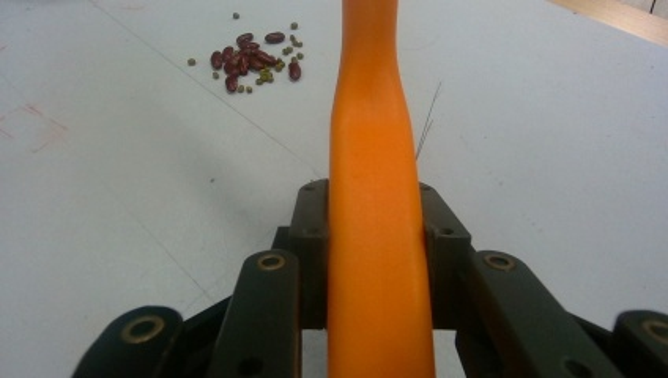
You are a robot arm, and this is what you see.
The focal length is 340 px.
Q1. In this picture, how far from the camera is the surface at [111, 277]?
A1. 6.8 inches

Q2. What is the depth value of the surface at [389, 238]?
A2. 3.2 inches

Q3. How far off is the surface at [645, 115] from whoever took this picture?
A3. 9.9 inches

Q4. What distance is the surface at [197, 226] from the camera at?
A4. 7.5 inches

Q5. How far is the surface at [111, 281] from me, looking through this camera?
A5. 6.8 inches

Q6. how far between the surface at [389, 238] and the surface at [649, 358]
A6. 1.9 inches

Q7. How much distance separates the camera from the surface at [424, 348]?
A7. 2.8 inches

